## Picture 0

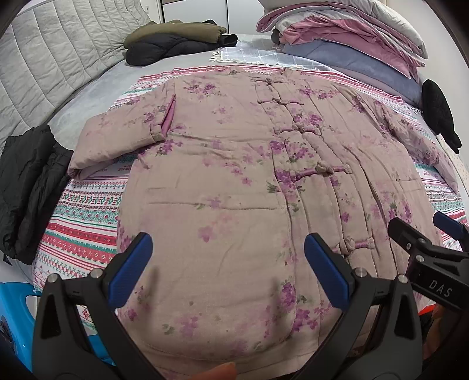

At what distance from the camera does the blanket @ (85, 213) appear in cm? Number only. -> 25
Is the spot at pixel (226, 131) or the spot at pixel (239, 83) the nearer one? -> spot at pixel (226, 131)
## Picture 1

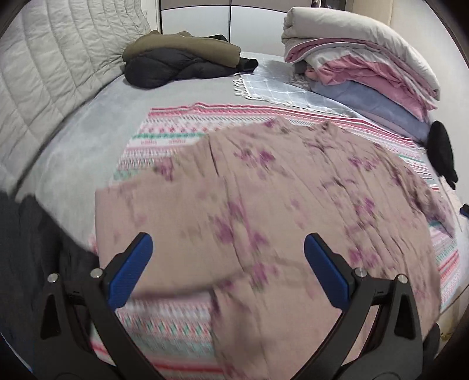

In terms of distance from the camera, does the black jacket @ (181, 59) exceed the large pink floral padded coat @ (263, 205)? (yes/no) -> yes
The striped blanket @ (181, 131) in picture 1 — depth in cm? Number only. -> 45
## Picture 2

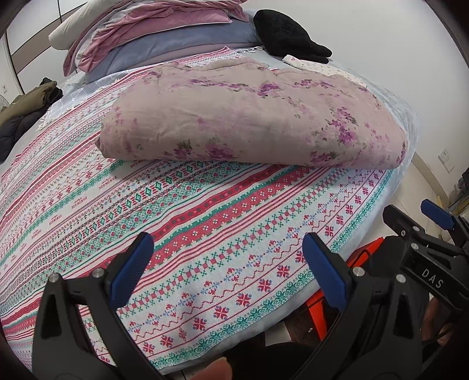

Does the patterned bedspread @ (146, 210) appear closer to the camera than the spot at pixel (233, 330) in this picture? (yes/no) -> no
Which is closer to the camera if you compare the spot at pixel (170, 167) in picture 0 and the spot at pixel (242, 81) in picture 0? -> spot at pixel (170, 167) in picture 0
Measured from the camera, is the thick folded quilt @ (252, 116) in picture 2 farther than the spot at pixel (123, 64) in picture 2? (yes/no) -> no
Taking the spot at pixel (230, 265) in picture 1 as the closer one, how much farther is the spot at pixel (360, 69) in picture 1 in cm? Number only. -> 22
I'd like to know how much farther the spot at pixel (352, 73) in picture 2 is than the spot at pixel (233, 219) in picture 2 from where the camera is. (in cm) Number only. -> 35
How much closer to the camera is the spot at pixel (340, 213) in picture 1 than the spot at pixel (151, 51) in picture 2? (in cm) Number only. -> 23
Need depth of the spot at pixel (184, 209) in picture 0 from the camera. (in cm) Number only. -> 23
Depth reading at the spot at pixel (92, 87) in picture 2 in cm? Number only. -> 49
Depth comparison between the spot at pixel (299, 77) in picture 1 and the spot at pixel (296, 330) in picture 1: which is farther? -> spot at pixel (299, 77) in picture 1
